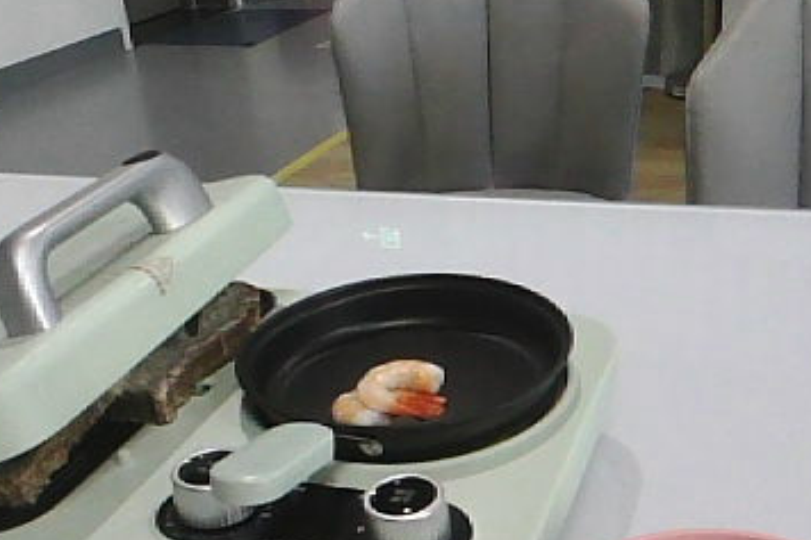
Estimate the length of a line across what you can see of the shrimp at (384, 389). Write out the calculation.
Actual span ≈ 3.8 cm
Edge pixels: (356, 389), (438, 389)
Span in the image = 438 - 356 = 82 px
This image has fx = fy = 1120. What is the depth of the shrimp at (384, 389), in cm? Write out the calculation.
Distance from the camera = focal length * actual span / span in the image = 1120 * 3.8 / 82 = 51.9 cm
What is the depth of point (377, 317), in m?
0.610
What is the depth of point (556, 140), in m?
1.813
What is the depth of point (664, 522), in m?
0.532
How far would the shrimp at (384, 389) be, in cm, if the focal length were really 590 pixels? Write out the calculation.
Distance from the camera = focal length * actual span / span in the image = 590 * 3.8 / 82 = 27.3 cm
